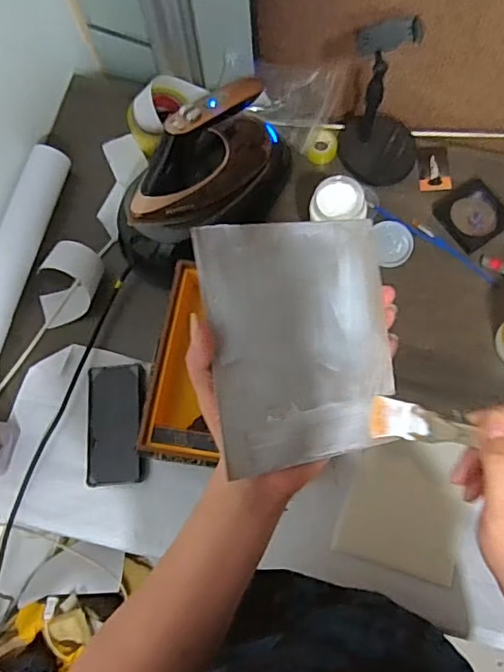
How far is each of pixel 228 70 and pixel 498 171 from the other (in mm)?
450

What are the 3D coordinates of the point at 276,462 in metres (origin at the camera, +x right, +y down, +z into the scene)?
(0.017, 0.085, 0.365)

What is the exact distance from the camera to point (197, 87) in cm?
88.5

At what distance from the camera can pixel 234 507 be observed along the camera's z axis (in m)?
0.370

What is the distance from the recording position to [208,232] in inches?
13.88

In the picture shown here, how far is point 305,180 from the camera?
87.4 centimetres

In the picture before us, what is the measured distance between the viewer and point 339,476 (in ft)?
2.422

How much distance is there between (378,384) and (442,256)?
0.488 metres

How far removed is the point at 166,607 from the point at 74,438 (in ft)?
1.462

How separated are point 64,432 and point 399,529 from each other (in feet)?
1.572

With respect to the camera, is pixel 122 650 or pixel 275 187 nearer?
pixel 122 650

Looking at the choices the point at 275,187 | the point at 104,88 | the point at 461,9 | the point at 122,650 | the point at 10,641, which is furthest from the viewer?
the point at 10,641

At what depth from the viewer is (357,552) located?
2.347 feet

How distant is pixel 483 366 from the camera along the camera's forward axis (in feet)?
2.487

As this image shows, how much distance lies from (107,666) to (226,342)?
226 mm

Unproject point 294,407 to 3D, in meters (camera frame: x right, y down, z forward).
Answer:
(0.030, 0.049, 0.368)

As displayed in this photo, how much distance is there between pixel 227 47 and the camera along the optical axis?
2.720ft

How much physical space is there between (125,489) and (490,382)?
53.5cm

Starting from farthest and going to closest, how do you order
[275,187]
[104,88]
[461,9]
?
[104,88], [275,187], [461,9]

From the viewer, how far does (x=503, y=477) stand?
29.5cm

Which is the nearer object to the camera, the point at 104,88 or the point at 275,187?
the point at 275,187

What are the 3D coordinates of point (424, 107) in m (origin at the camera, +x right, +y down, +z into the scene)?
(0.278, -0.367, 0.856)

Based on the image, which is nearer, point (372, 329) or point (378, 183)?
point (372, 329)
